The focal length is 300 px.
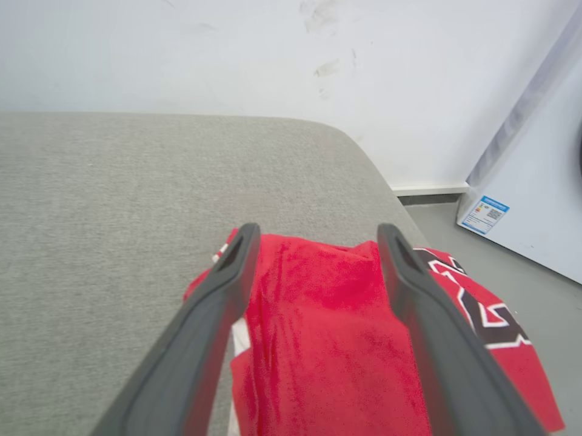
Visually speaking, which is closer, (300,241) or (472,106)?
(300,241)

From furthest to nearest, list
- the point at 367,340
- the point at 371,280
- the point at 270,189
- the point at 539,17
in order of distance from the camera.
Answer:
the point at 539,17 > the point at 270,189 > the point at 371,280 > the point at 367,340

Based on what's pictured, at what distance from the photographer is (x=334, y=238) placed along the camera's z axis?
255 millimetres

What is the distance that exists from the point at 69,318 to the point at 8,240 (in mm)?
80

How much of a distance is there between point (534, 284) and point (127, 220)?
0.960 m

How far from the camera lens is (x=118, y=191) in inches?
10.04

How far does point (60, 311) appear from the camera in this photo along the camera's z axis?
0.179 meters

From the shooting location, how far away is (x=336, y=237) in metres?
0.257

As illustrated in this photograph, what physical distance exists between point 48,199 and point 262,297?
0.194 meters

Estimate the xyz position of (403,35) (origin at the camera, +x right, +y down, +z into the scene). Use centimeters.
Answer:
(20.2, -32.9, 51.1)

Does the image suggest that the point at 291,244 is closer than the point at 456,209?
Yes

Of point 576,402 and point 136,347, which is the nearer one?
point 136,347

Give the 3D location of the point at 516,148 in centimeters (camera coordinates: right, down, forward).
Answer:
(49.3, -15.4, 60.5)

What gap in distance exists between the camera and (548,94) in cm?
53.1

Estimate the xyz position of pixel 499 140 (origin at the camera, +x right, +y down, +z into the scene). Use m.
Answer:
(0.528, -0.196, 0.703)

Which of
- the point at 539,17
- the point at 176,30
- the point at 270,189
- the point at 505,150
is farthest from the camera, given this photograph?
the point at 505,150

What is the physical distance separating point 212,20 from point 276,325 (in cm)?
47.3

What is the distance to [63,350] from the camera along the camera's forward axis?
6.52 inches

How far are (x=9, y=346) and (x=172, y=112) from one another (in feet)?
1.480

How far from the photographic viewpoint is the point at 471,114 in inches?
25.87

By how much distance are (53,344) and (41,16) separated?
18.51 inches

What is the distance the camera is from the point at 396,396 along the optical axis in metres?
0.141

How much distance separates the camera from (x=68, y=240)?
214mm
